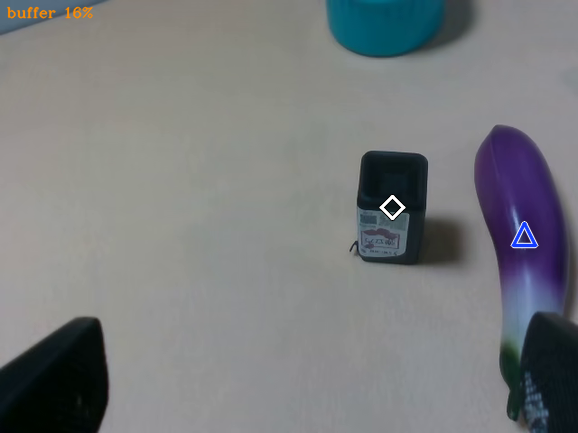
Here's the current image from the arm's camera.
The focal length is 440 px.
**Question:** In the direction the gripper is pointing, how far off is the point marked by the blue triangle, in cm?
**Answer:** 18.2cm

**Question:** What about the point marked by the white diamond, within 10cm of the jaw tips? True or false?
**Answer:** false

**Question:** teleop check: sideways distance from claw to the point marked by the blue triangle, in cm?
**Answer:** 15.1cm to the right

